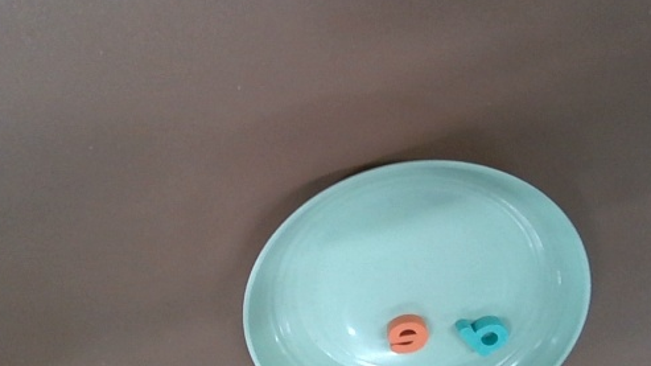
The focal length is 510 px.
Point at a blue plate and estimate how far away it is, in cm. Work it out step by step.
Location: (449, 243)
Edges: (244, 299), (588, 299)
Size in the image = 588 - 244 = 344 px
Actual size ~ 19.4 cm
Distance = focal length * actual size / size in the image = 510 * 19.4 / 344 = 28.8 cm
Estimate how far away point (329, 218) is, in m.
0.28
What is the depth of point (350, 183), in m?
0.25
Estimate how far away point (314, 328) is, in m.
0.32
